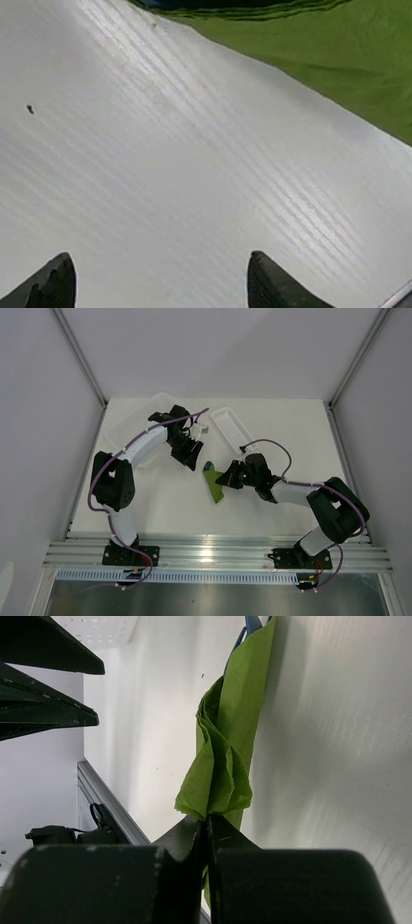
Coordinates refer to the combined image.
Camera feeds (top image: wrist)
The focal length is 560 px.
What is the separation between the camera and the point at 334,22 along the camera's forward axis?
170 millimetres

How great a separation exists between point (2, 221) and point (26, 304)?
143 millimetres

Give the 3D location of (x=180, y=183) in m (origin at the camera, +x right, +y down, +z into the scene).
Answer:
(-0.012, 0.013, 0.259)

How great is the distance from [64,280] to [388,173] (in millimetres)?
220

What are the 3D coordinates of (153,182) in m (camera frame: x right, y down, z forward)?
(-0.024, 0.012, 0.253)

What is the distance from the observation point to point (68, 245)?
251 mm

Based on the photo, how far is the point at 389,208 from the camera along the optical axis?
318 mm

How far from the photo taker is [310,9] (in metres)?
0.166

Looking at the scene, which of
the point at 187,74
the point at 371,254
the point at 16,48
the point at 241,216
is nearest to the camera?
the point at 16,48

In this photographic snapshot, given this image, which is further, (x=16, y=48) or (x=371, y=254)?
(x=371, y=254)

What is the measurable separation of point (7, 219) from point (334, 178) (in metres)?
0.161

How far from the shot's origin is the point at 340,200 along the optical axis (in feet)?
0.990

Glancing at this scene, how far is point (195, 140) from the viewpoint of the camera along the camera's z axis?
25.2 cm

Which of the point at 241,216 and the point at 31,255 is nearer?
the point at 31,255

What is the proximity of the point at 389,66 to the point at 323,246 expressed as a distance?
0.484 ft

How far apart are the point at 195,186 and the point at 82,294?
7.6cm

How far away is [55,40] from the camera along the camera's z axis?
0.212m

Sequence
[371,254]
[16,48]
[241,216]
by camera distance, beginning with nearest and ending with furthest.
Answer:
[16,48]
[241,216]
[371,254]

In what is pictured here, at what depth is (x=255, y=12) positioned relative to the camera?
0.172 m

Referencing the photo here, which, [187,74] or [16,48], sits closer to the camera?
[16,48]

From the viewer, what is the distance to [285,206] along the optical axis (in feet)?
0.948

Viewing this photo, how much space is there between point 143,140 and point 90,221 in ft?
0.145

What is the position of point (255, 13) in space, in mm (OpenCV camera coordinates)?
(14, -41, 171)
